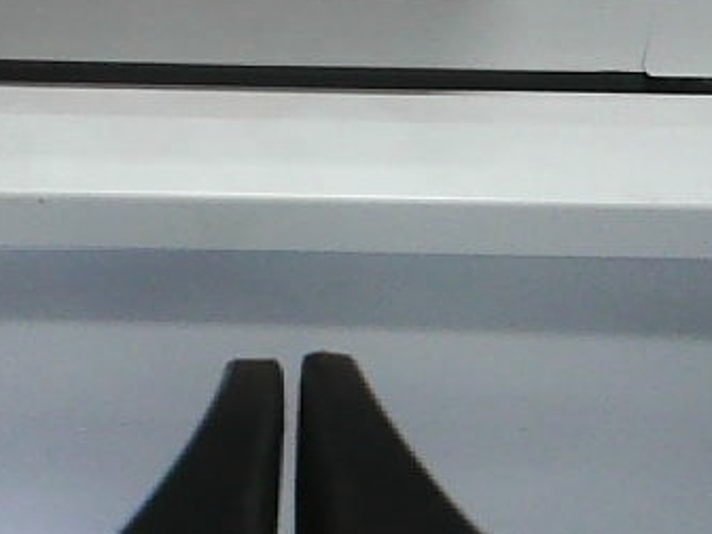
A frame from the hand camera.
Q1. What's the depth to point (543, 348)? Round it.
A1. 35 cm

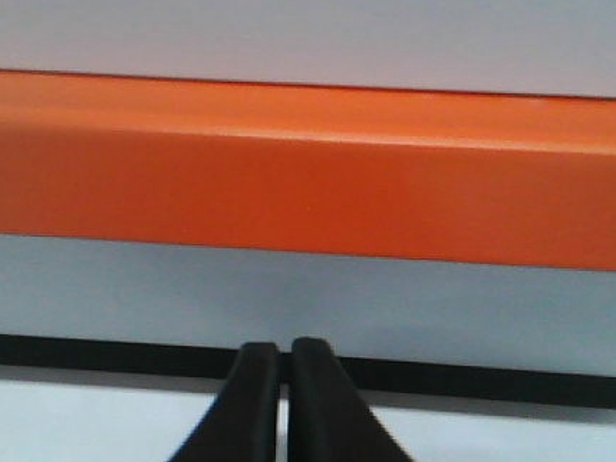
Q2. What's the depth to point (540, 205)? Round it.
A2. 10 cm

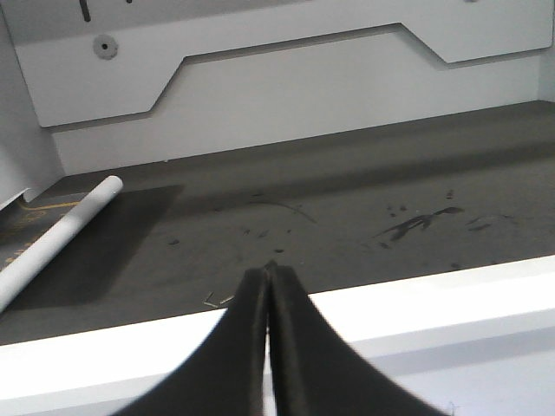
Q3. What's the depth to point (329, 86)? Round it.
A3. 103 cm

